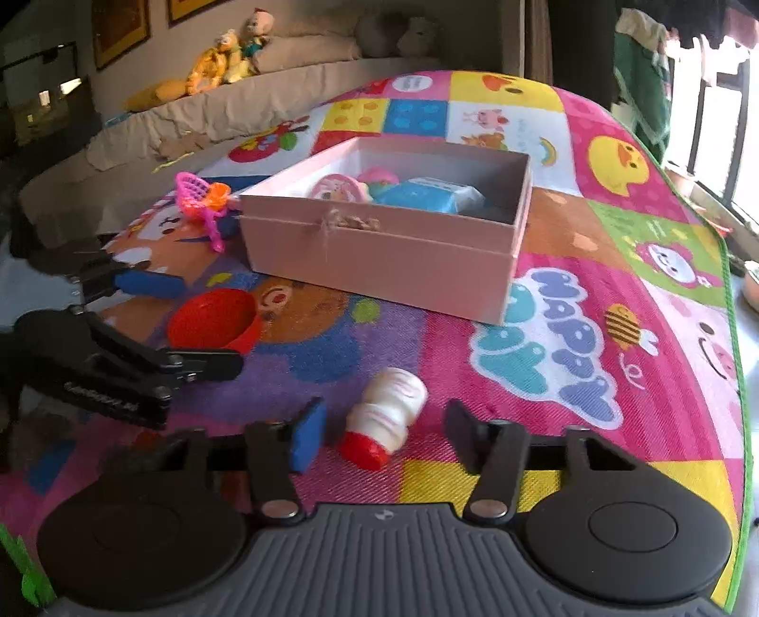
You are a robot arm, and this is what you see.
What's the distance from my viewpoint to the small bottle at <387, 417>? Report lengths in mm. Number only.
129

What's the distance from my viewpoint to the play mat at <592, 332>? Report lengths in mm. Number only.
208

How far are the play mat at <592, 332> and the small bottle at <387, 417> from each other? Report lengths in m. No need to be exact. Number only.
0.16

